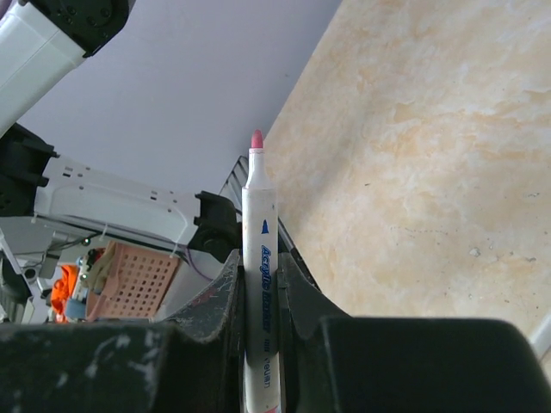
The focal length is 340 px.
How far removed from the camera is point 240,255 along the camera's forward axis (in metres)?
0.13

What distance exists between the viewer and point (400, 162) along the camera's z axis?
40.0cm

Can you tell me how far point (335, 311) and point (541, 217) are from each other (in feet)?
0.88

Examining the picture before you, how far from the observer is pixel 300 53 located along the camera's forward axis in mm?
725

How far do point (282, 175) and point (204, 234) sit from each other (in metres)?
0.21

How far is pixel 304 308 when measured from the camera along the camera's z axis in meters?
0.08

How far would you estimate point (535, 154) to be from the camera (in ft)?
0.92

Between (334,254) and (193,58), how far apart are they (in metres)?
0.49

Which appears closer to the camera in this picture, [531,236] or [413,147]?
[531,236]

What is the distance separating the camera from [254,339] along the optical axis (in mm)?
117

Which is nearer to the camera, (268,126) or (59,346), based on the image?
(59,346)

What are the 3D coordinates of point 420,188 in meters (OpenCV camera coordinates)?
(0.158, -0.022, 0.366)

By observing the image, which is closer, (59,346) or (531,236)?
(59,346)

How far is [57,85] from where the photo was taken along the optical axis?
0.63 metres

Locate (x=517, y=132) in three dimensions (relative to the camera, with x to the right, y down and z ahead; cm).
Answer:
(21.7, -6.9, 29.8)

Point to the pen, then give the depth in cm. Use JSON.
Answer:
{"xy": [261, 284], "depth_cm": 11.9}

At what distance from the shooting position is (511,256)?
273 millimetres

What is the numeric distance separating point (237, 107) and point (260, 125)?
0.07 metres
